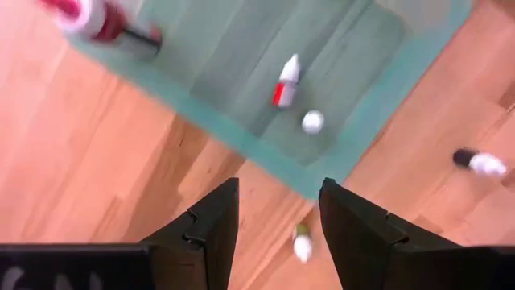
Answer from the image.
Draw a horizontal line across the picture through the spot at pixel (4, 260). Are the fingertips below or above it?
Above
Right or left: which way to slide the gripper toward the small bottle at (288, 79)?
Right
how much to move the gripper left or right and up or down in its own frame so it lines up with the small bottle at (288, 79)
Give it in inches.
0.6 in to the right; 1.3 in up
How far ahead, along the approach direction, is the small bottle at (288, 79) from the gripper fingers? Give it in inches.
5.8 in
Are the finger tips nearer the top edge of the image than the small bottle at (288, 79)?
No
